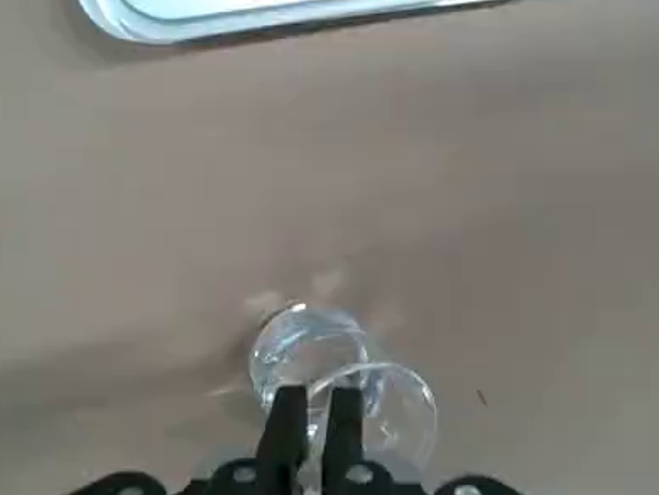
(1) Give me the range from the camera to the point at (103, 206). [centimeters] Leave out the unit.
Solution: 25.7
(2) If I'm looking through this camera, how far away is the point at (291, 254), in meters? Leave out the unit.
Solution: 0.285
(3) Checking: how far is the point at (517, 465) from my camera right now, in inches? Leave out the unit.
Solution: 13.9
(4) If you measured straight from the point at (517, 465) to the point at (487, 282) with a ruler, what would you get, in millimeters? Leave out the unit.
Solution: 109
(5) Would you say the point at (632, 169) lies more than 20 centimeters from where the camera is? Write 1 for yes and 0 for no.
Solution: 1
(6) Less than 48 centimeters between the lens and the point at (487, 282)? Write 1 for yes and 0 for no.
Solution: 1
